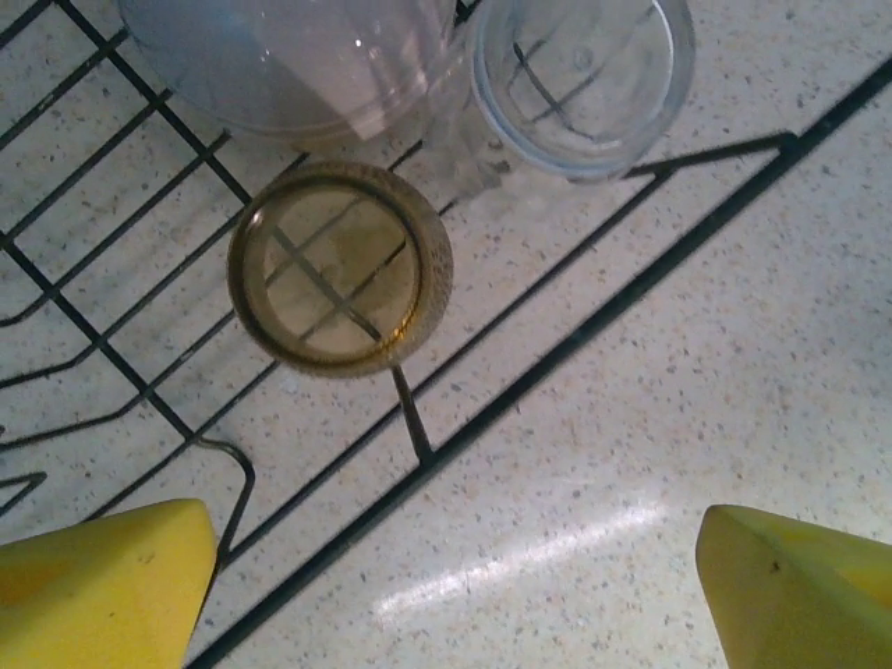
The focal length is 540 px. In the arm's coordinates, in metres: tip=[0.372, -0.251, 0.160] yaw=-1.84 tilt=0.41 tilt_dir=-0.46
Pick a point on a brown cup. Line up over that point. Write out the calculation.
Brown cup: pixel (339, 269)
Going straight down, the gripper lands at: (428, 389)
Error right in the picture ≈ -0.037 m
Error up in the picture ≈ 0.052 m
Picture right, in the arm's axes = (cos(yaw), sin(yaw)) = (cos(-1.84), sin(-1.84)) = (-0.266, -0.964)
Picture up, in the arm's axes = (-sin(yaw), cos(yaw)) = (0.964, -0.266)
Move = error right × picture right + error up × picture up = -0.037 × (-0.266, -0.964) + 0.052 × (0.964, -0.266) = (0.060, 0.022) m
New position = tip + move = (0.372, -0.251) + (0.060, 0.022) = (0.432, -0.229) m
Distance to move = √(0.060² + 0.022²) = 0.064 m
Lined up before moving (within 0.02 m)? 0.064 ≥ 0.02, so no
